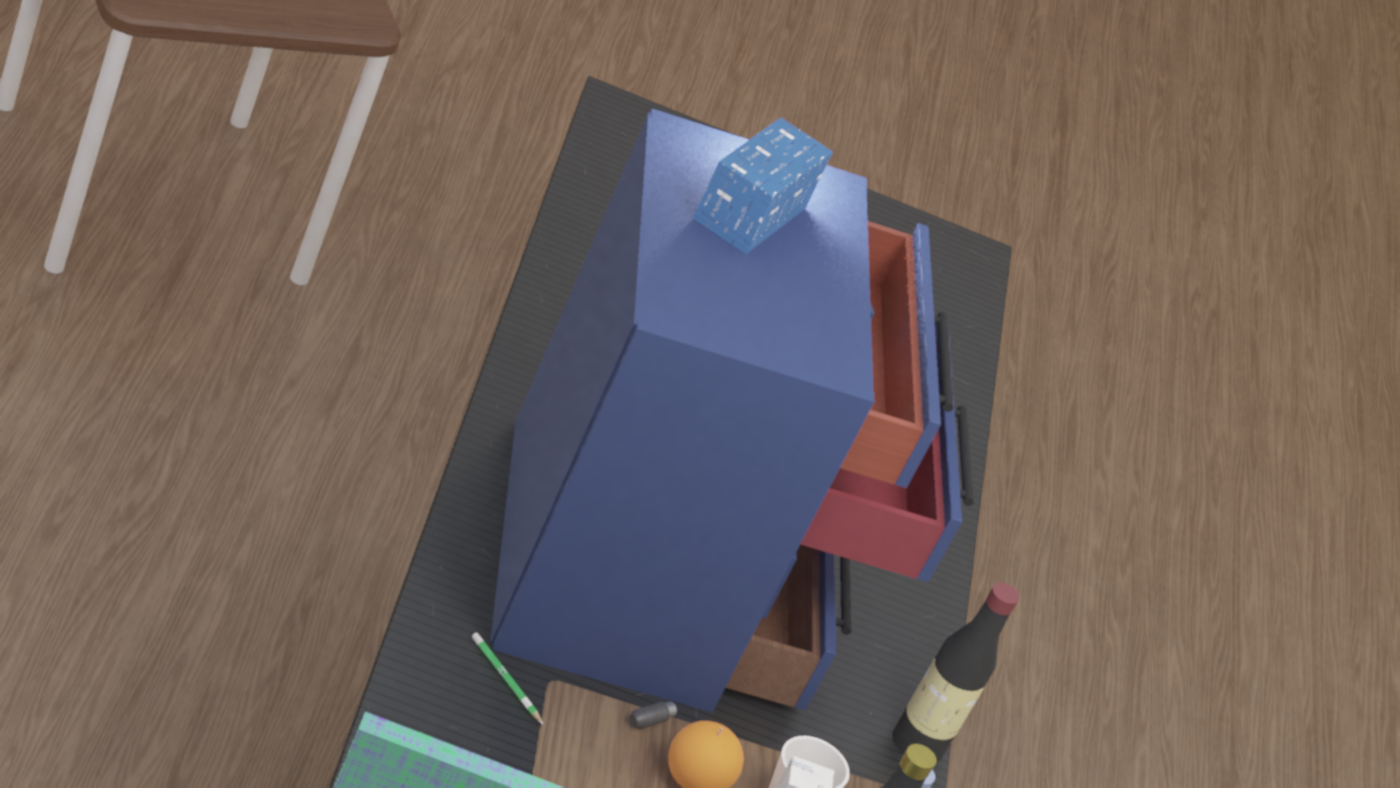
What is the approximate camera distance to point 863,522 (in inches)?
119.10

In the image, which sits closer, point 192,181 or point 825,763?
point 825,763

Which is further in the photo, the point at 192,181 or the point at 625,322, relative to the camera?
the point at 192,181

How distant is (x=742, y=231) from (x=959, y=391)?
824 mm

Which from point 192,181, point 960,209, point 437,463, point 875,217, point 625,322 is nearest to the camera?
point 625,322

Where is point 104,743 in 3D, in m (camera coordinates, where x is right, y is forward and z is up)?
(-0.737, 3.753, -0.433)

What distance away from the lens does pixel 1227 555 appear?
4.91 meters

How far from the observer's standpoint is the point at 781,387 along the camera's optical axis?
2.89 metres

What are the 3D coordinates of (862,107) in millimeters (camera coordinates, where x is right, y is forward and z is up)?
(298, 5566, 526)

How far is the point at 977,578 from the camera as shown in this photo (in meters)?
4.63

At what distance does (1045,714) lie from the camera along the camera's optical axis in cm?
444.5

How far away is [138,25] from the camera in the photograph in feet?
13.56

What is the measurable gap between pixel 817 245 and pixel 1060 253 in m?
2.42

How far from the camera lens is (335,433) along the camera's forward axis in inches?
171.27

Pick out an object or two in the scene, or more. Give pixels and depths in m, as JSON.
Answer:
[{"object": "pencil", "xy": [506, 676], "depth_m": 3.076}, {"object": "bottle", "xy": [956, 677], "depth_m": 3.138}]

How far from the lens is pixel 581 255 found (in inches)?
145.23

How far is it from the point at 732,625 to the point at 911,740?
0.853ft

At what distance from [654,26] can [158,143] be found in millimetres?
1138
